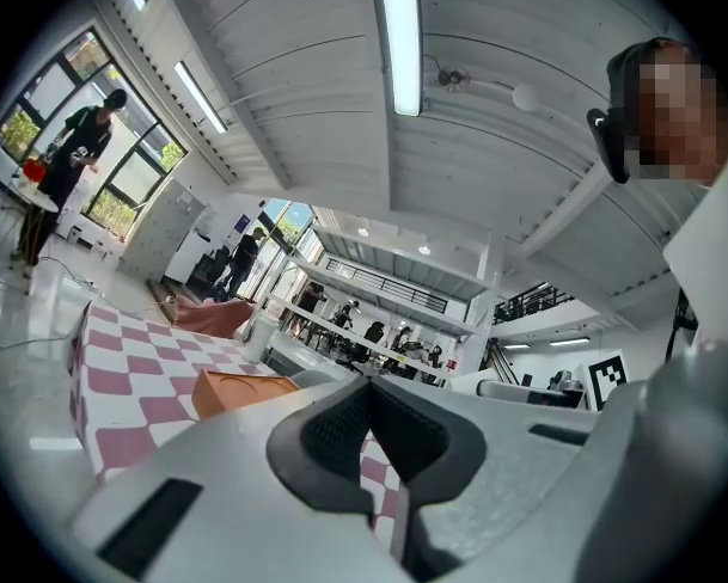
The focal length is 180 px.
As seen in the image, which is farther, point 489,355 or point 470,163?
point 489,355

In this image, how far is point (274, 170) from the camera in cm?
242.1

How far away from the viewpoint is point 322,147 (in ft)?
6.370

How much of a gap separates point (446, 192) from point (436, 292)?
3.973 ft

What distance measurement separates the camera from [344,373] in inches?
69.11

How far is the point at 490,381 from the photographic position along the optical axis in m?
0.177

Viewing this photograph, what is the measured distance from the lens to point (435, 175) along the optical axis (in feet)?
5.711

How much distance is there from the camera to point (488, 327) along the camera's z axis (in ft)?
4.388

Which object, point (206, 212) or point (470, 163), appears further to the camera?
point (206, 212)

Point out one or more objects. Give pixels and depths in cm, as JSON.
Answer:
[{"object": "box", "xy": [242, 391], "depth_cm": 30.1}]

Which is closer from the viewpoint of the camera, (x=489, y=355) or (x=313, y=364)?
(x=313, y=364)

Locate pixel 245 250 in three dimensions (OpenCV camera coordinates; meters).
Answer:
(-2.095, -0.725, 2.826)

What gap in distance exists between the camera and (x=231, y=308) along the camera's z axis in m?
1.400

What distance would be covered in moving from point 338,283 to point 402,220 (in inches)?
50.50

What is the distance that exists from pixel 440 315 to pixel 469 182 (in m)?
1.505

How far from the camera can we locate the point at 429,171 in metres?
1.728

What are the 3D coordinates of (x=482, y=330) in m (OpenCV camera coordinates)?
(0.961, 0.320, 1.302)

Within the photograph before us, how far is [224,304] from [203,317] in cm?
22.7
